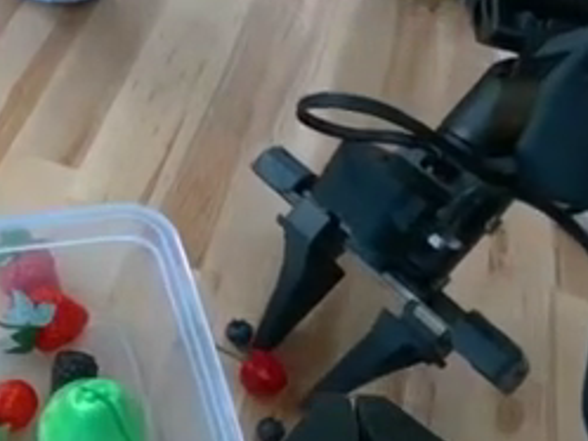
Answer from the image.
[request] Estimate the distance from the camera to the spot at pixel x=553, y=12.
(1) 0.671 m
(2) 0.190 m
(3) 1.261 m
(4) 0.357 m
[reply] 4
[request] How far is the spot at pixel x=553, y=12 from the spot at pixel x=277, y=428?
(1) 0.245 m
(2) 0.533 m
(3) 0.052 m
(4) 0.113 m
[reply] 1
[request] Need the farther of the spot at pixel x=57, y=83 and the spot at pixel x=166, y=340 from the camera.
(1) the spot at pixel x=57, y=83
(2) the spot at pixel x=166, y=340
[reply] 1
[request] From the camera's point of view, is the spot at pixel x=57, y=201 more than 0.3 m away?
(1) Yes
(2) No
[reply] 1
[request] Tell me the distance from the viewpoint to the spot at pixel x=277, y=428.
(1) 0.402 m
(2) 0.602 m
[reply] 1
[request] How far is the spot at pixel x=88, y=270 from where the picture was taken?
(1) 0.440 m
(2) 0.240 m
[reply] 1
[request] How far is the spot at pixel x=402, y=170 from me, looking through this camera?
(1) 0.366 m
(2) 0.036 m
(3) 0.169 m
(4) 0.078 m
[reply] 1
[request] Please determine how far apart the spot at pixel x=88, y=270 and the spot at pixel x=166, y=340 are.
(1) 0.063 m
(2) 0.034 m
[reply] 1
